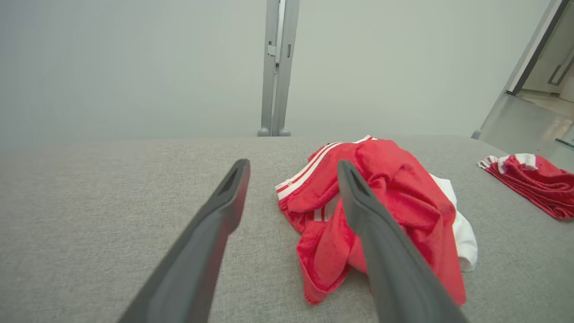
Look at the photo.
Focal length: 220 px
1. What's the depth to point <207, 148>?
0.352 m
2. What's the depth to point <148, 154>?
0.322 m
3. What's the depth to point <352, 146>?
0.231 m
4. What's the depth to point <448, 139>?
0.522 m
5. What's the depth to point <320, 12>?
0.575 m
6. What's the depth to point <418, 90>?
0.781 m
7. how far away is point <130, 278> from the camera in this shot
0.172 m
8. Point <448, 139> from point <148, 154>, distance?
0.634 m
